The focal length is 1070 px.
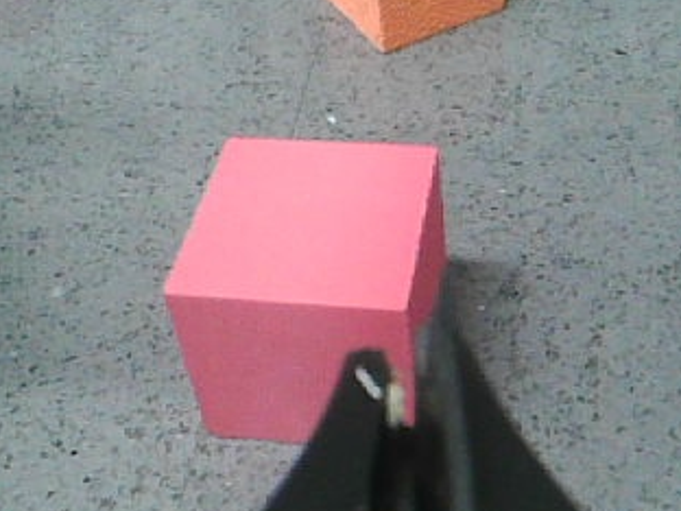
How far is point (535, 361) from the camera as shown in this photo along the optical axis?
0.318 m

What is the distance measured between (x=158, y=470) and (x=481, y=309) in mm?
106

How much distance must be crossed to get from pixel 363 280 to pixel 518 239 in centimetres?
10.2

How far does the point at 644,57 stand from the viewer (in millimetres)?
413

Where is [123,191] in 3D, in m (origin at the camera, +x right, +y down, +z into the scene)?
(-0.078, -0.023, 0.392)

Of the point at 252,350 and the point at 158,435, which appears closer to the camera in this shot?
the point at 252,350

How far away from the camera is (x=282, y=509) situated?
0.085 meters

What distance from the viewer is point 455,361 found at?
10.8 cm

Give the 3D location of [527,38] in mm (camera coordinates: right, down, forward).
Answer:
(76, -89, 431)

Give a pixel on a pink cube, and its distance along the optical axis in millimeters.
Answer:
(313, 269), 271 millimeters

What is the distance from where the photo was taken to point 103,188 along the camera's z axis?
394mm

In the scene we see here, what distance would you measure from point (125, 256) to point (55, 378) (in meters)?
0.051

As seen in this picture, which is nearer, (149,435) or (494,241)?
(149,435)

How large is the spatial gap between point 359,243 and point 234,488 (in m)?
0.077

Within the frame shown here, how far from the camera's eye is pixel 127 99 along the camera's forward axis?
430mm

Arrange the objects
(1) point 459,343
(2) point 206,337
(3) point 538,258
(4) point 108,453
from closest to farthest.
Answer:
(1) point 459,343
(2) point 206,337
(4) point 108,453
(3) point 538,258

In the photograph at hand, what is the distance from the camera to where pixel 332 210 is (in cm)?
28.5

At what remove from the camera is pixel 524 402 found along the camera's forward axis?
12.16 inches
